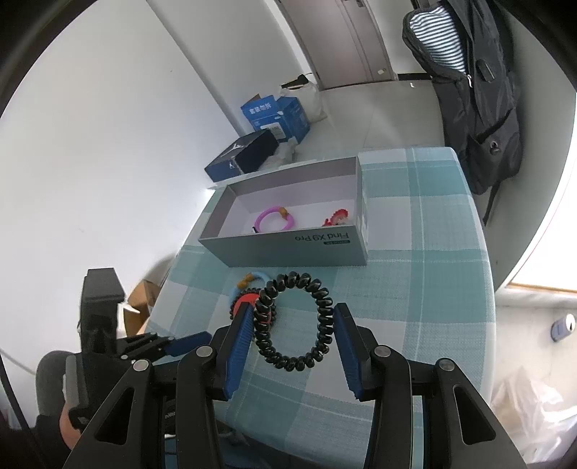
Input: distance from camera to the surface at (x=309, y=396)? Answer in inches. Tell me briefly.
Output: The distance between the lens and the surface at (x=309, y=396) is 6.4 in.
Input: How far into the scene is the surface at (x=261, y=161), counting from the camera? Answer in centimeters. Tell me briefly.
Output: The surface at (x=261, y=161) is at a depth of 106.9 cm.
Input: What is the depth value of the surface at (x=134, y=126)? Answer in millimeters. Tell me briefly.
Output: From the viewpoint of this photo, the surface at (x=134, y=126) is 708 mm away.
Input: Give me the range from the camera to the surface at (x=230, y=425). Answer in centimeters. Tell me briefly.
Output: From the lens, the surface at (x=230, y=425) is about 16.5 cm away.
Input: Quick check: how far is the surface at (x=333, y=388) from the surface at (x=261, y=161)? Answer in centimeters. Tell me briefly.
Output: The 3D distance between the surface at (x=333, y=388) and the surface at (x=261, y=161) comes to 109.4 cm.
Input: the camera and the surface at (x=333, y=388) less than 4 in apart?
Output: No.
